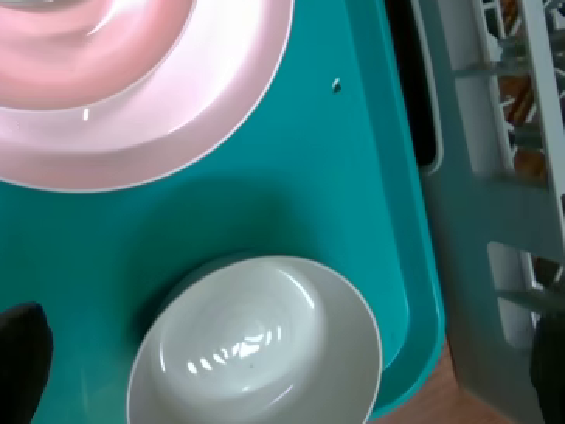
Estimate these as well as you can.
* **remaining TCP advance to the pink plate at <110, 145>:** 14.2 cm.
* **gripper translation to the round whitish bowl at <258, 357>:** 1.9 cm to the left, 14.9 cm down, 12.7 cm forward.
* **L/R of the pink plate at <110, 145> w.r.t. gripper:** Left.
